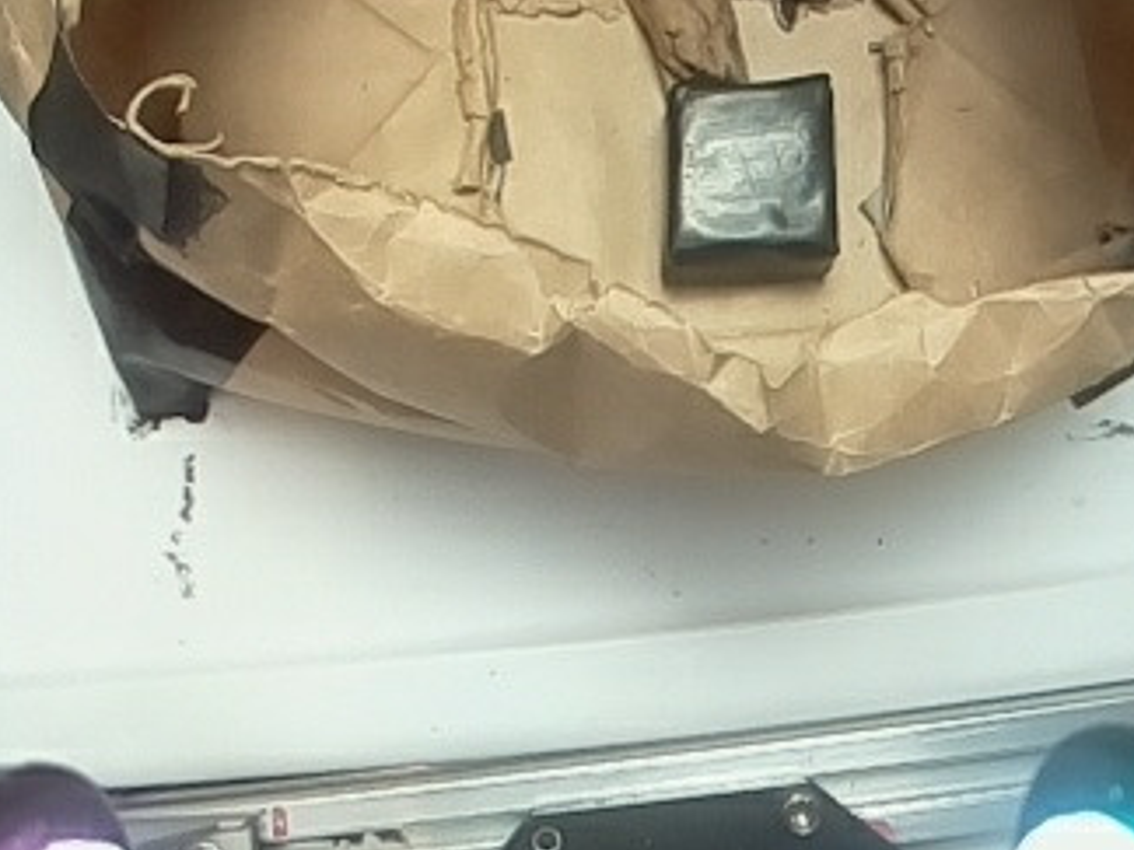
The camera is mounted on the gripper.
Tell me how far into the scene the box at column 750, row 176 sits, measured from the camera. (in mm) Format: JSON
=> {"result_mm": 275}
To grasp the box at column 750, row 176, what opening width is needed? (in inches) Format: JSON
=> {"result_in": 1.5}
